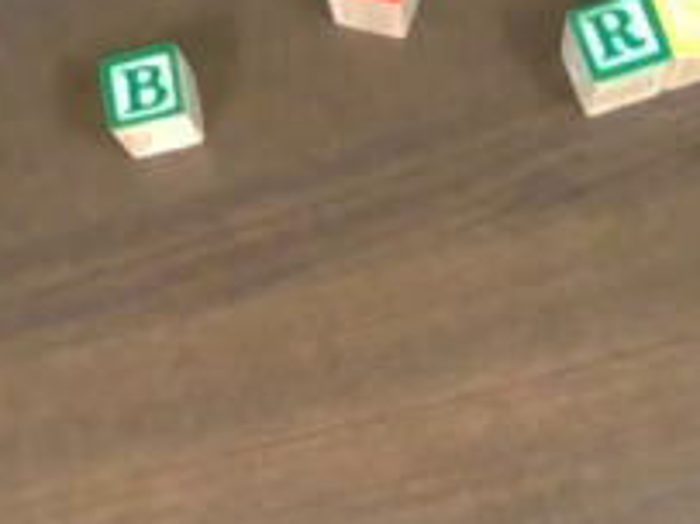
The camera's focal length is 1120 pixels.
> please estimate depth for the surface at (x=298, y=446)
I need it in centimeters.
40.7 cm.
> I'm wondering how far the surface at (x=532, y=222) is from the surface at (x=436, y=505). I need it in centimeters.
11.0 cm.
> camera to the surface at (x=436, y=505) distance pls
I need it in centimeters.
39.5 cm.
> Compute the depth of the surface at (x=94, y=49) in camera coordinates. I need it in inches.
18.1 in.
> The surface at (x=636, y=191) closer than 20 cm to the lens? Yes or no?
No.
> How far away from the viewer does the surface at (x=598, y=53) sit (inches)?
15.7 in.
